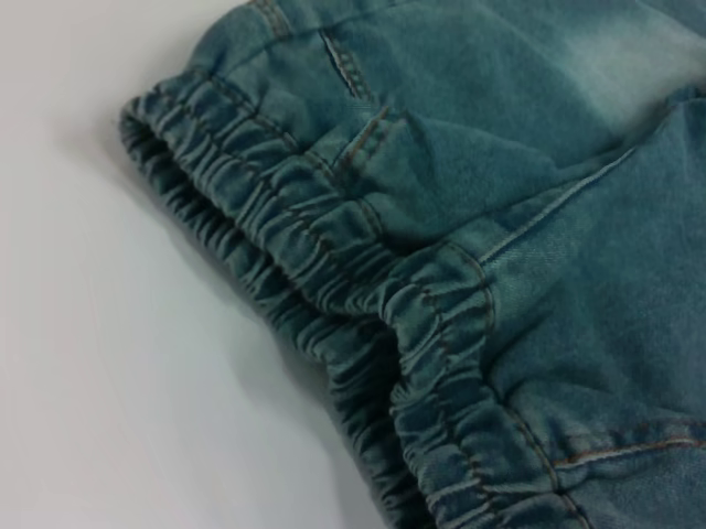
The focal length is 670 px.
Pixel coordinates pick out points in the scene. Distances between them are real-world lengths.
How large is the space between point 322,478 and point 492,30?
271 mm

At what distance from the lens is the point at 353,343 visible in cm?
23.0

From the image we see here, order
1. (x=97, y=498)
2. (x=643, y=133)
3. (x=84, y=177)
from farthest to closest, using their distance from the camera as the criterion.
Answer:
(x=643, y=133)
(x=84, y=177)
(x=97, y=498)

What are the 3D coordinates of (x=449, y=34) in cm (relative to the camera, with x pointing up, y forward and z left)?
(12.5, 36.1, -5.5)

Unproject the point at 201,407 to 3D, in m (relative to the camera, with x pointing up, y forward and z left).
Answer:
(-0.045, 0.217, 0.046)

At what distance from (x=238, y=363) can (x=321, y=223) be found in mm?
59

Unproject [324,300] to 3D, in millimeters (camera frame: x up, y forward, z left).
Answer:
(-12, 237, 7)

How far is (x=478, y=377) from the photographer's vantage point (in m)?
0.236

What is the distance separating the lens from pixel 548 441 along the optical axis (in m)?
0.225

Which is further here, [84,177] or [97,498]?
[84,177]

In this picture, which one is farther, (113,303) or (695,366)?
(695,366)

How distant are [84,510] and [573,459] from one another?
15.1 centimetres

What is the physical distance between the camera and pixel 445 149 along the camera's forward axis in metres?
0.273

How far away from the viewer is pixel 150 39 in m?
0.289

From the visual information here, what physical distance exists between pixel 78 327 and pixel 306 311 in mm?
75

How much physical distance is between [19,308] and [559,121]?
0.910 feet

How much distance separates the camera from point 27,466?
0.625 ft

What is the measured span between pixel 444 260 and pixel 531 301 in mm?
41

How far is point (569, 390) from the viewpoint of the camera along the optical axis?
0.802ft

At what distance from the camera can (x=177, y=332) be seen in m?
0.227

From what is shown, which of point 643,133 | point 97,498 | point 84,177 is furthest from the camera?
point 643,133

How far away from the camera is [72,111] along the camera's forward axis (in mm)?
255

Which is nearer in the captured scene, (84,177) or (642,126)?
(84,177)
